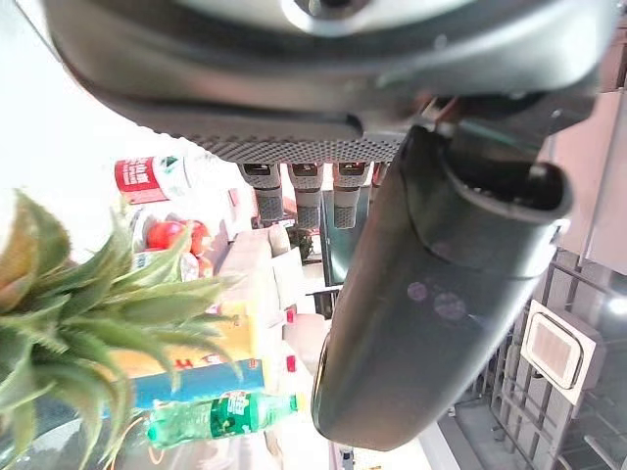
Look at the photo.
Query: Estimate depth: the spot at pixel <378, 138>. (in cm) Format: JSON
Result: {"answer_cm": 7.7}
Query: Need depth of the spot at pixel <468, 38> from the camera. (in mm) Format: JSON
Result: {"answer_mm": 39}
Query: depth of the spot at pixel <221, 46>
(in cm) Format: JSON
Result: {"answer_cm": 4.1}
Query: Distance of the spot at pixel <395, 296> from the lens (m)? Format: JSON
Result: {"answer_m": 0.062}
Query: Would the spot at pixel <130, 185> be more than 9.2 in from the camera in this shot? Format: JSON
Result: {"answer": true}
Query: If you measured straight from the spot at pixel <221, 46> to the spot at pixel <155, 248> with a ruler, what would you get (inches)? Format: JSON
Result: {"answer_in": 17.5}
